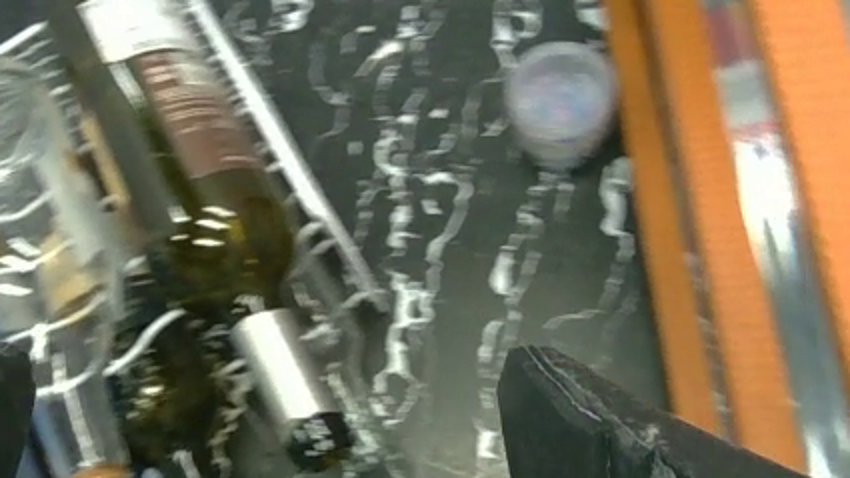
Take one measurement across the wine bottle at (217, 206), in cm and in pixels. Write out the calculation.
Real size ~ 6.6 cm
Edges: (142, 245), (271, 180)
Size in pixels = sqrt((271 - 142)**2 + (245 - 180)**2) = 144 px
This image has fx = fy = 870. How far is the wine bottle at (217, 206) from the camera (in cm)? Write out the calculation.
Distance = focal length * real size / size in pixels = 870 * 6.6 / 144 = 39.9 cm
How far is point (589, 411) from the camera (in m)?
0.11
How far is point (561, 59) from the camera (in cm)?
50.5
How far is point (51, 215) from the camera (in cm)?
41.0
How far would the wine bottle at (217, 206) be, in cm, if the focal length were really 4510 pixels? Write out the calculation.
Distance = focal length * real size / size in pixels = 4510 * 6.6 / 144 = 206.7 cm
